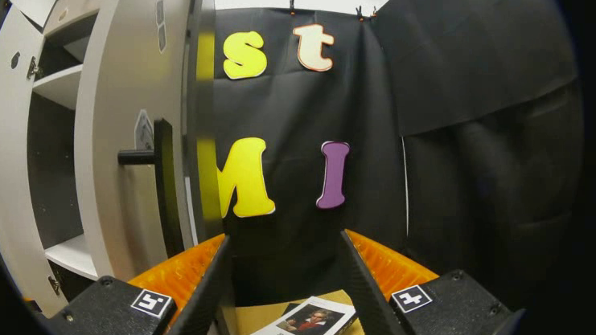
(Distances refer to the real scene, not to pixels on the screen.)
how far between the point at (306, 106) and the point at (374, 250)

About 74.3 cm apart.

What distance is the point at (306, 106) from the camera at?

It's 81.1 cm away.

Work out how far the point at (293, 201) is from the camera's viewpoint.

Around 83.4 cm.

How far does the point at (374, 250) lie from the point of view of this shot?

12.7 cm.

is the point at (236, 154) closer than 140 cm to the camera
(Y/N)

Y.

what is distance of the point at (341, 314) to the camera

Maybe 44.7 cm.

